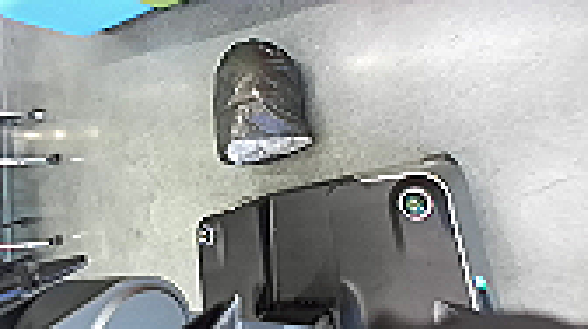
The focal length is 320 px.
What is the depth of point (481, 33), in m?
0.732
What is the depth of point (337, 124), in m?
0.922
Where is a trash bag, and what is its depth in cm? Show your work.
Location: (260, 124)
Edges: (215, 107), (301, 94)
Size in the image = sqrt((301 - 215)^2 + (107 - 94)^2) = 87 px
True size ≈ 24.2 cm
Depth = focal length * true size / size in the image = 320 * 24.2 / 87 = 89.0 cm
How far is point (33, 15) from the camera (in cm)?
122.5
